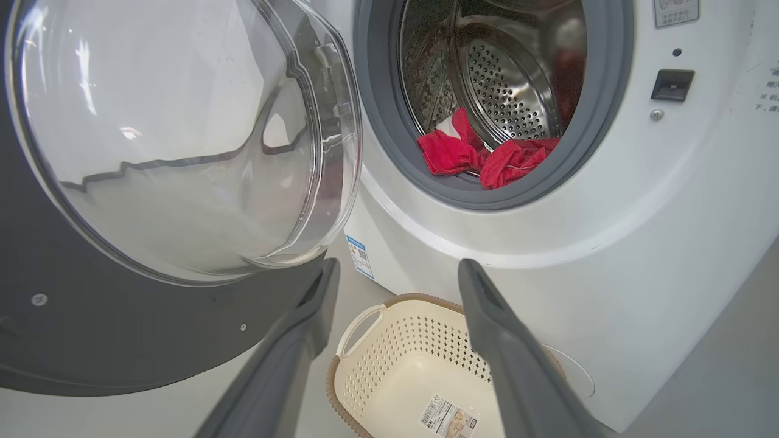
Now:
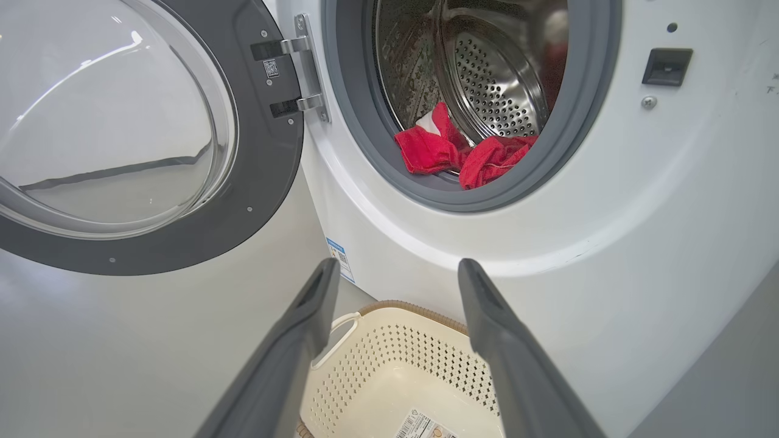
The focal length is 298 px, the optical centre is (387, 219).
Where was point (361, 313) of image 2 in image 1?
[386, 305]
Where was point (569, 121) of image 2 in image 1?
[586, 130]
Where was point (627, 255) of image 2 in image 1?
[638, 247]
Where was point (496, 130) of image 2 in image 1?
[508, 131]
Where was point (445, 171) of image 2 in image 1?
[465, 172]
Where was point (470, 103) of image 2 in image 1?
[482, 106]
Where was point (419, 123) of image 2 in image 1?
[439, 127]
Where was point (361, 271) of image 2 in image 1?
[382, 267]
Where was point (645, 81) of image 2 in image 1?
[653, 97]
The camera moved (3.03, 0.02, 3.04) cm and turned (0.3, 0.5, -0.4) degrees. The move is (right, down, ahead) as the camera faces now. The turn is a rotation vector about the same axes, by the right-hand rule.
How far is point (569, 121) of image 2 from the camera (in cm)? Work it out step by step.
Match in image 1: (586, 130)
Lens distortion: small
Without the rotation = (586, 130) rotated by (-0.3, -0.5, 0.4) degrees = (583, 134)
Shift in x = 583 - 569 = 14 px
Pixels from centre = 583 - 387 = 196 px
Depth = (focal length × move right - pixels from centre × move ahead) / shift = (298 × 3.03 - 196 × 3.04) / 14 = (902.94 - 595.84) / 14 = 307.1 / 14 = 21.9 cm
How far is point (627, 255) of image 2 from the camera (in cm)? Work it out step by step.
Match in image 1: (638, 247)
Lens distortion: small
Without the rotation = (638, 247) rotated by (-0.3, -0.5, 0.4) degrees = (634, 250)
Shift in x = 634 - 627 = 7 px, too small to triangulate
Estimated depth ≈ 21.7 cm
